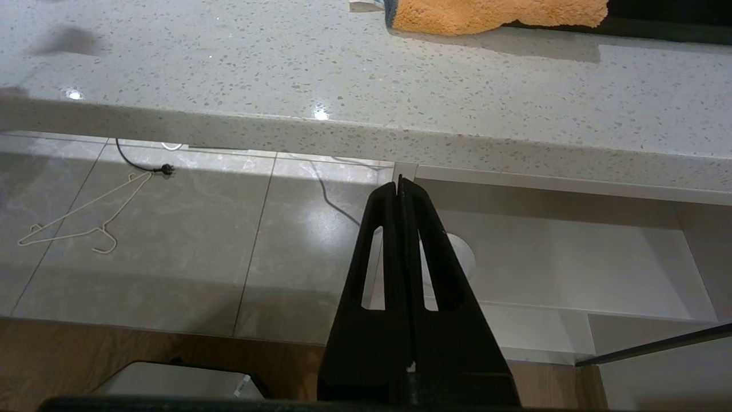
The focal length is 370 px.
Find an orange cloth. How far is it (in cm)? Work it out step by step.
Pixel: (450, 18)
Endpoints: (386, 17), (604, 17)
Size in pixels = 604 - 386 = 218 px
Actual size: about 17.2 cm
Distance = focal length * actual size / size in pixels = 370 * 17.2 / 218 = 29.2 cm
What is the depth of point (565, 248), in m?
0.613
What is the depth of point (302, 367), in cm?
100.2
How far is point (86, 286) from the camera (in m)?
1.092
